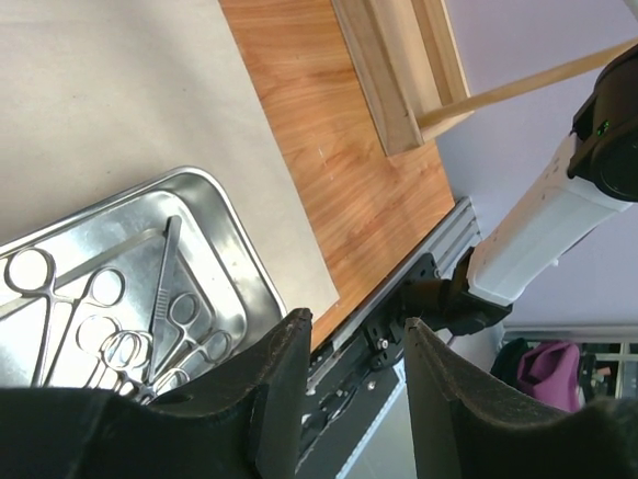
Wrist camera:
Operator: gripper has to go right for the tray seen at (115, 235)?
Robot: nope
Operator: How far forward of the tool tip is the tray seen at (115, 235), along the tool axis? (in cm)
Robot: 12
